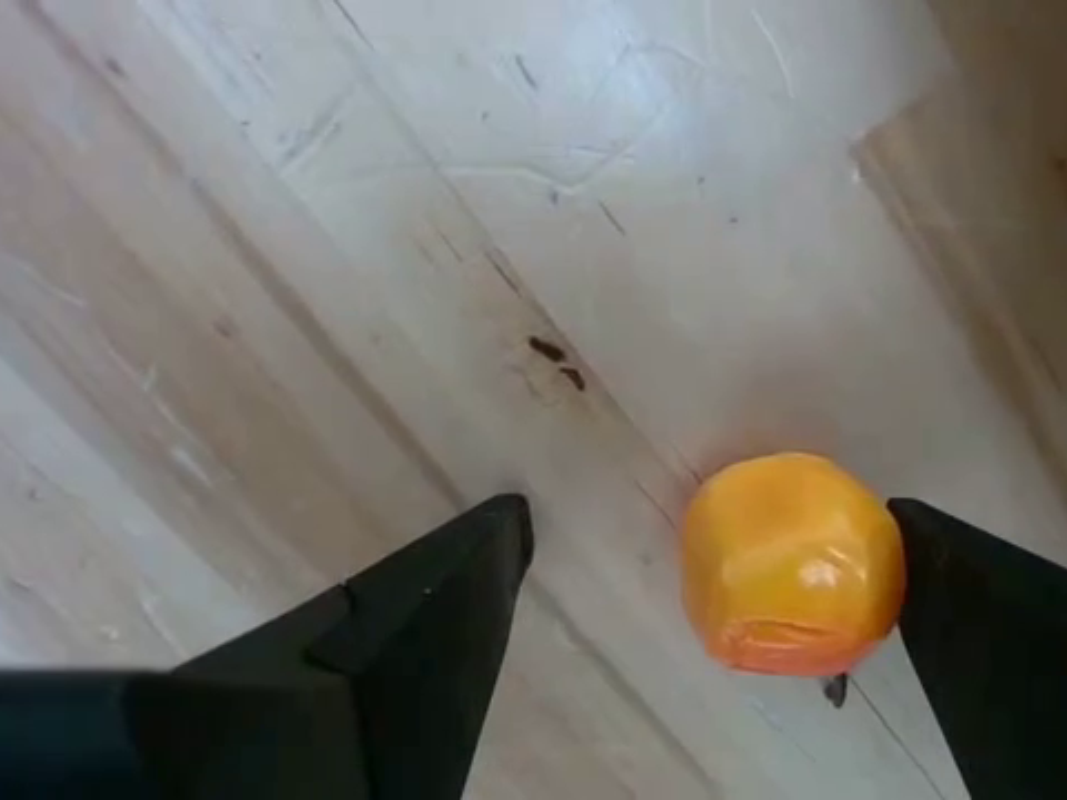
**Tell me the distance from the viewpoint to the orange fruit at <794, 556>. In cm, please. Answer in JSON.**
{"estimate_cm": 8.9}

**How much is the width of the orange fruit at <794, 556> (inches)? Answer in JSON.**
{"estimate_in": 1.1}

